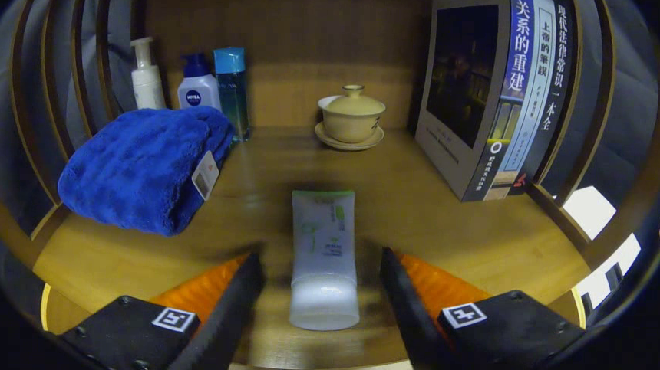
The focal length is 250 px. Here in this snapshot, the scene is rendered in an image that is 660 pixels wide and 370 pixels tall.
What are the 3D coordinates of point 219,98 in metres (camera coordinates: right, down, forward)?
(-0.143, -0.125, 0.282)

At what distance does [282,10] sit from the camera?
25.8 centimetres

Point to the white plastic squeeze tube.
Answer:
(324, 257)

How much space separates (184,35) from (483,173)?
43.7cm

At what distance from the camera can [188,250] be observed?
0.179m

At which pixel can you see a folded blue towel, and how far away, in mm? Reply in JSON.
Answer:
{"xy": [146, 168], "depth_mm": 170}

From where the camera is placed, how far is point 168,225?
0.163 metres

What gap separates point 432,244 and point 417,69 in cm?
30.4

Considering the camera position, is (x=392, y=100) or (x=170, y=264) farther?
(x=392, y=100)

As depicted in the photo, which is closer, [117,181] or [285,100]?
[117,181]

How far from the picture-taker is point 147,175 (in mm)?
165

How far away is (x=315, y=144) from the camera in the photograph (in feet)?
1.109

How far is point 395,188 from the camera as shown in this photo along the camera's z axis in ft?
0.863

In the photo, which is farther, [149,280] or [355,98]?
[355,98]

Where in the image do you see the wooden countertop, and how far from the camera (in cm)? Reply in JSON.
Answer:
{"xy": [437, 218], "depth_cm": 22.4}

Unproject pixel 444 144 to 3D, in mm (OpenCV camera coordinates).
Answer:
(134, -51, 269)

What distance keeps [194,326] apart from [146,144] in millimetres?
208

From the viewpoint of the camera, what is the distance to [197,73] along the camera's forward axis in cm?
25.8

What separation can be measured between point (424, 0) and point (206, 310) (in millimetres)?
450

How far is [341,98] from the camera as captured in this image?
0.309 meters
